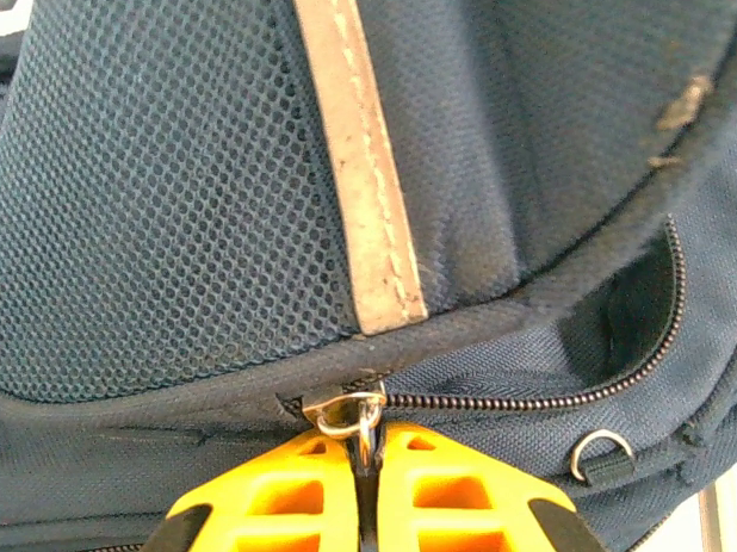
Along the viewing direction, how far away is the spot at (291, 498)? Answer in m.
0.073 metres.

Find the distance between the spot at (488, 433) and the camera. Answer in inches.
4.2 inches.

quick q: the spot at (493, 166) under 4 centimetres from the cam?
Nope.

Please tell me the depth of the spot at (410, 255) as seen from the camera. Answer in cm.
7.5 centimetres.

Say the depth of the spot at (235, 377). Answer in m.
0.080 metres.

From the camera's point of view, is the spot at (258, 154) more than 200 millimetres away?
Nope.

